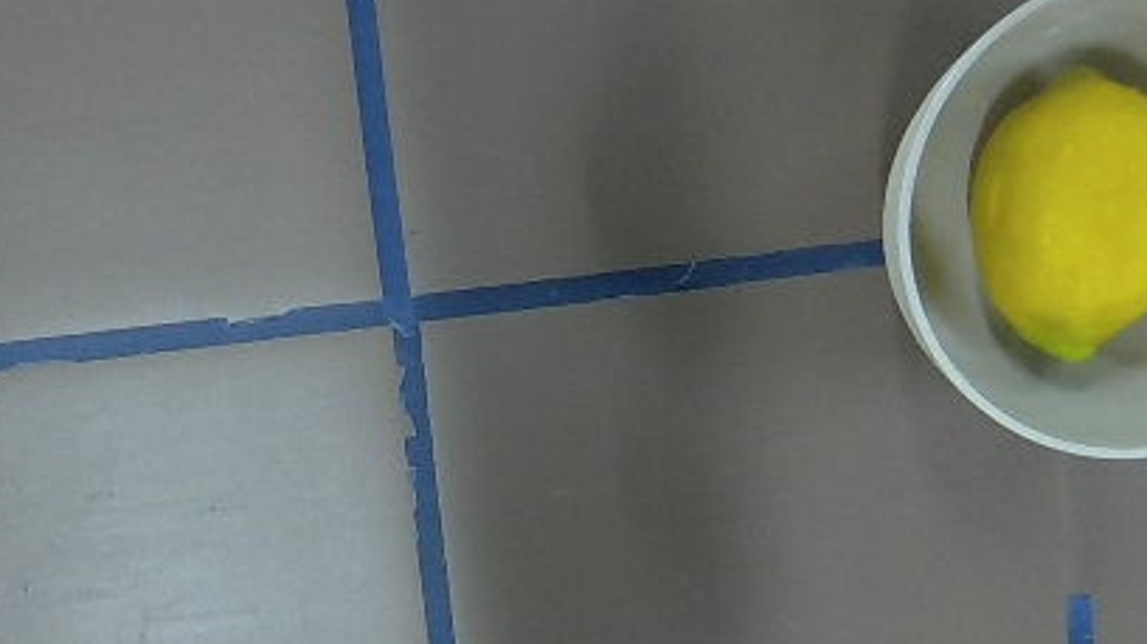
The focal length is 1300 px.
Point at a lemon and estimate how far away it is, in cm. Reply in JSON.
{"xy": [1080, 181], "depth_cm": 40.9}
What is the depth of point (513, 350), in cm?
47.3
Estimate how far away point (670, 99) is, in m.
0.460
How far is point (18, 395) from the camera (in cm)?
47.4
